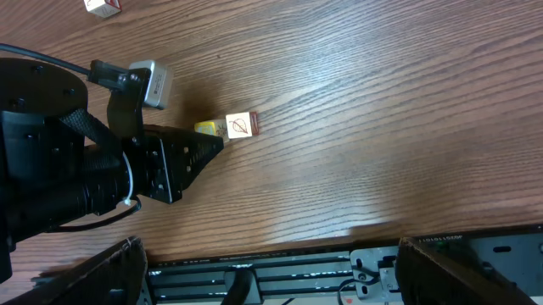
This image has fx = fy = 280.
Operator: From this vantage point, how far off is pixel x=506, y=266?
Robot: around 30.0 cm
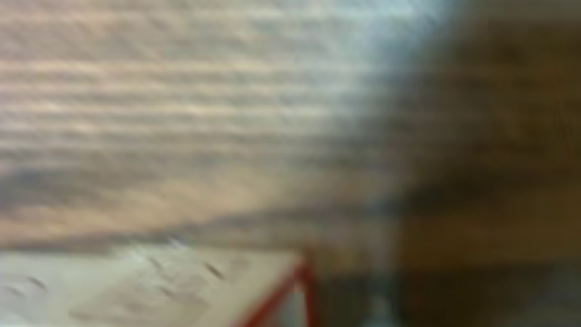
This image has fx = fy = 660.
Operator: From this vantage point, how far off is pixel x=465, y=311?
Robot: around 9.5 cm
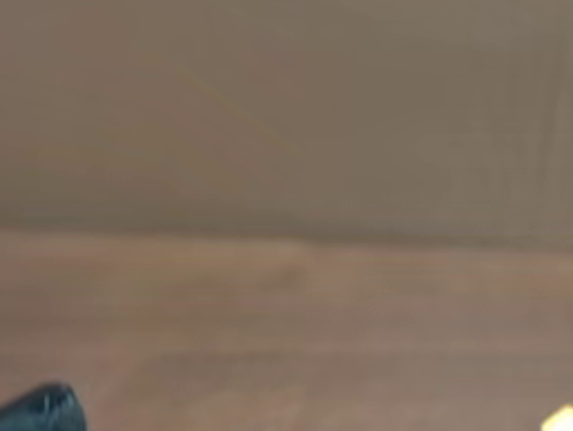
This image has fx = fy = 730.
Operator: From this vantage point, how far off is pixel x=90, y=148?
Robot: around 72.0 cm
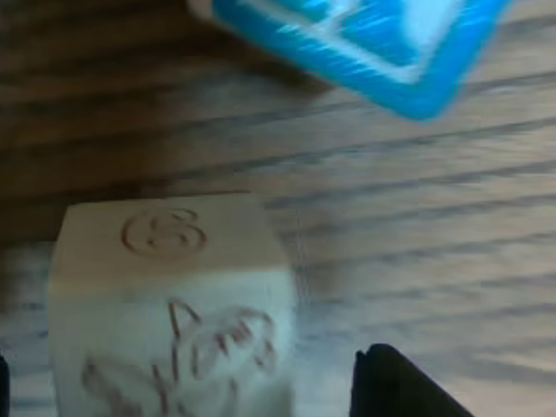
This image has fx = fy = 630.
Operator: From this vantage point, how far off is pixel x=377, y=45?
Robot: around 7.0 cm
